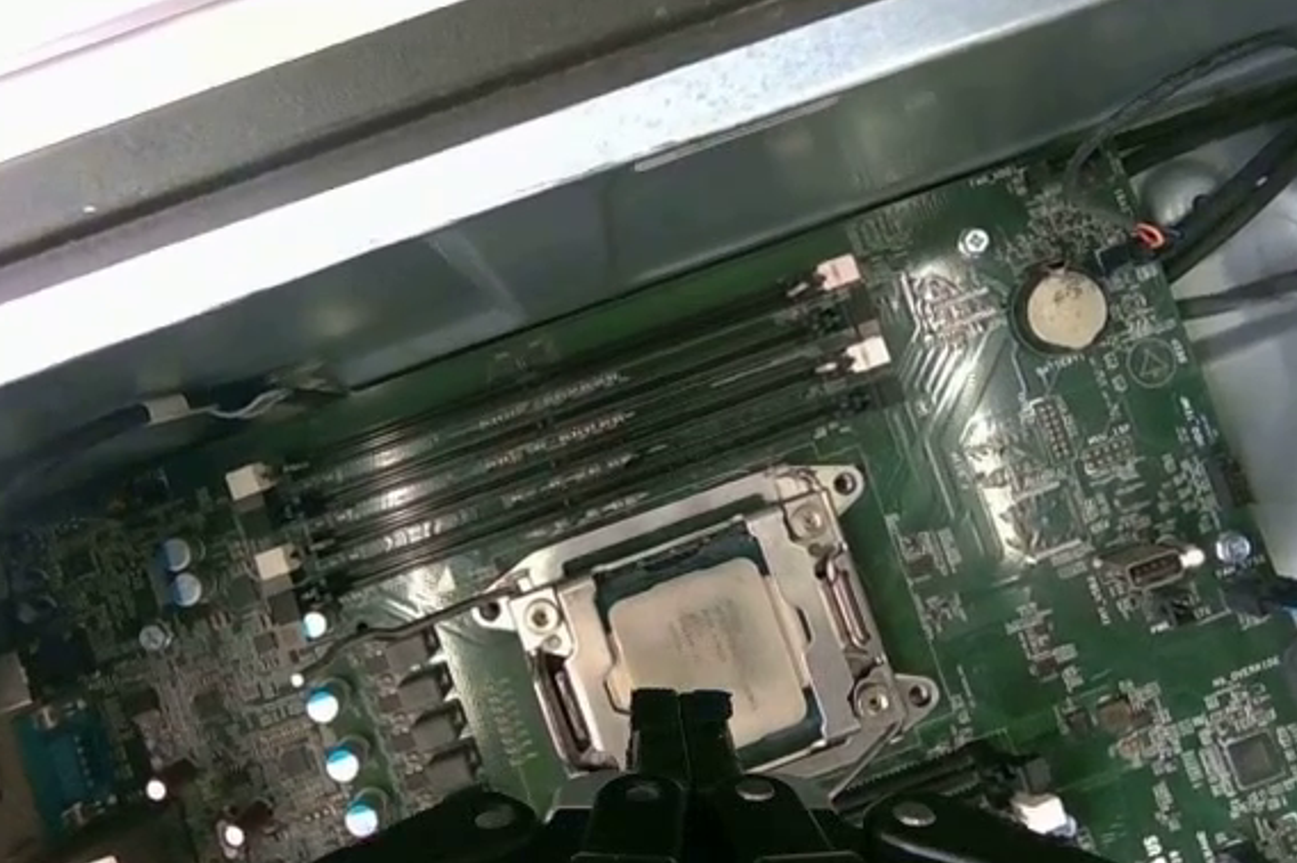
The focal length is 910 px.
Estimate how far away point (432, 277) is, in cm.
15.8
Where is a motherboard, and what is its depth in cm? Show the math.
Position in the image: (887, 476)
Edges: (12, 539), (1261, 542)
Size in the image = sqrt((1261 - 12)^2 + (542 - 539)^2) = 1249 px
True size: about 31.6 cm
Distance = focal length * true size / size in the image = 910 * 31.6 / 1249 = 23.0 cm
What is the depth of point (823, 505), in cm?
22.3
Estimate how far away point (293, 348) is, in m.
0.18
